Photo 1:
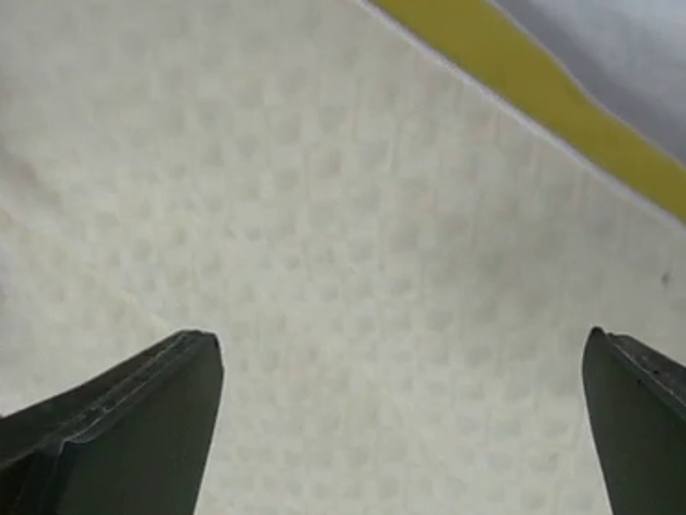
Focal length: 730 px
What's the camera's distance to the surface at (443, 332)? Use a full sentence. The image puts the surface at (443, 332) at a depth of 0.231 metres.
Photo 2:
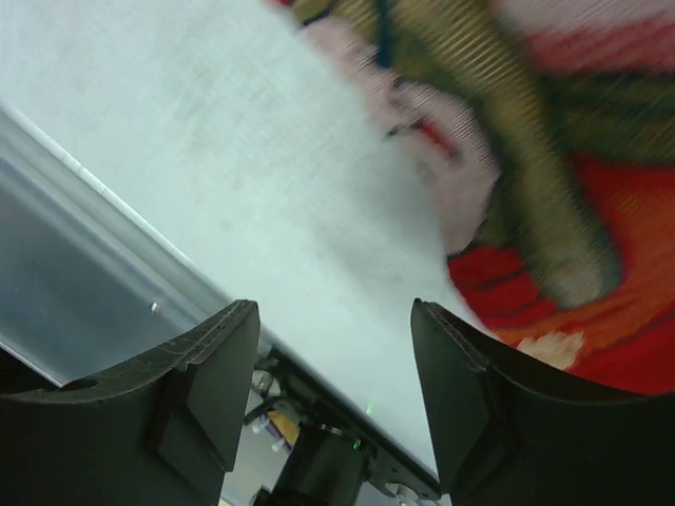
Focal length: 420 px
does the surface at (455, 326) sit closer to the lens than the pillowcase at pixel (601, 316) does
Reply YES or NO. YES
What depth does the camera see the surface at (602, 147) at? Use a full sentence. Measured from the camera, the surface at (602, 147) is 0.126 metres away.
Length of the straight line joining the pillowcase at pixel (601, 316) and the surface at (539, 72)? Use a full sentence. The segment joining the pillowcase at pixel (601, 316) and the surface at (539, 72) has a length of 0.106 metres.
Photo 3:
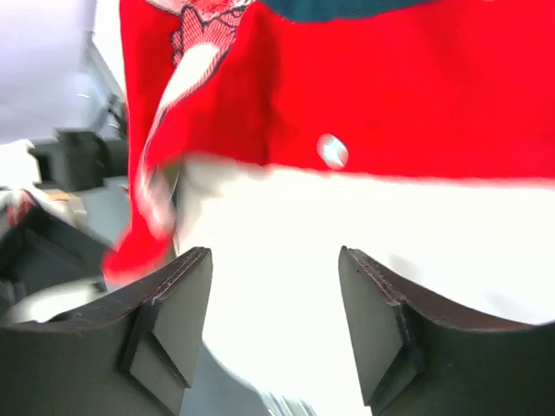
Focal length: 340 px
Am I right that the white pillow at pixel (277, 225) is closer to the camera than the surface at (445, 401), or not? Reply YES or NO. NO
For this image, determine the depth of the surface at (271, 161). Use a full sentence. The camera depth at the surface at (271, 161) is 0.244 metres.
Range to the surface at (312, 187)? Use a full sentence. The range from the camera to the surface at (312, 187) is 0.229 metres.
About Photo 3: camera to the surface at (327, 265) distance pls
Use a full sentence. Measured from the camera, the surface at (327, 265) is 0.233 metres away.
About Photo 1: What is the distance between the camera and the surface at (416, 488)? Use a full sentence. The camera is separated from the surface at (416, 488) by 0.263 metres.
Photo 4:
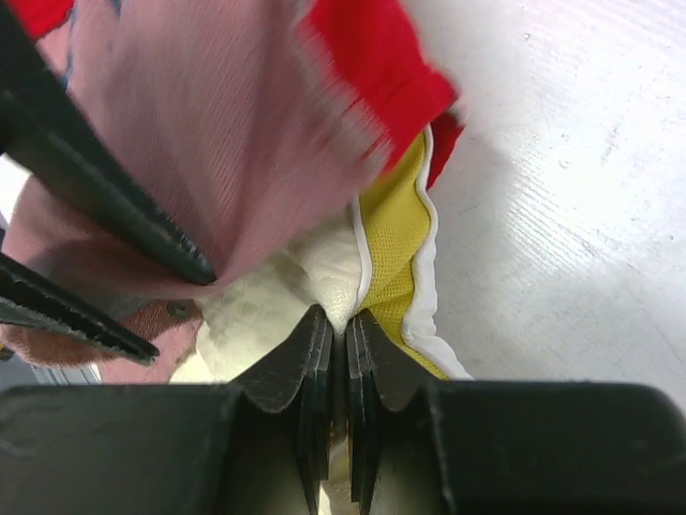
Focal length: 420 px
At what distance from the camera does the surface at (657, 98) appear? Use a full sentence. The camera is separated from the surface at (657, 98) by 0.223 metres.
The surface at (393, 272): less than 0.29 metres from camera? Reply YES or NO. YES
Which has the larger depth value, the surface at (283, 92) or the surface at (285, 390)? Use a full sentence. Checking the surface at (283, 92) against the surface at (285, 390), the farther from the camera turns out to be the surface at (283, 92).
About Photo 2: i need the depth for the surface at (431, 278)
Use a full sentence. The camera's distance to the surface at (431, 278) comes out to 0.195 metres.
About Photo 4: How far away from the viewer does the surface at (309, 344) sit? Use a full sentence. Seen from the camera, the surface at (309, 344) lies at a depth of 0.102 metres.
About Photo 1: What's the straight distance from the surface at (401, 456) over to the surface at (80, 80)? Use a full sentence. The 3D distance between the surface at (401, 456) and the surface at (80, 80) comes to 0.172 metres.
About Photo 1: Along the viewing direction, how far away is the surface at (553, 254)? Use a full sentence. From the lens, the surface at (553, 254) is about 0.201 metres away.
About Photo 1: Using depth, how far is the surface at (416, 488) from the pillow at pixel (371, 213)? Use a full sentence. The pillow at pixel (371, 213) lies at a distance from the surface at (416, 488) of about 0.106 metres.
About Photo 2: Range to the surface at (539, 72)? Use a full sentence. Along the camera's viewing axis, the surface at (539, 72) is 0.119 metres out.
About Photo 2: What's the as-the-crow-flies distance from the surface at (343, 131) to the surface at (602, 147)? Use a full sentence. Measured point to point, the surface at (343, 131) and the surface at (602, 147) are 0.087 metres apart.
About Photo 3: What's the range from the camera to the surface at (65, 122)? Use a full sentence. The surface at (65, 122) has a depth from the camera of 0.783 metres.
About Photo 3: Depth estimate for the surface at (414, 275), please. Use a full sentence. The surface at (414, 275) appears at a camera distance of 0.191 metres.
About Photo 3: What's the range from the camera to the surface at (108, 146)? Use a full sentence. The distance between the lens and the surface at (108, 146) is 0.502 metres.
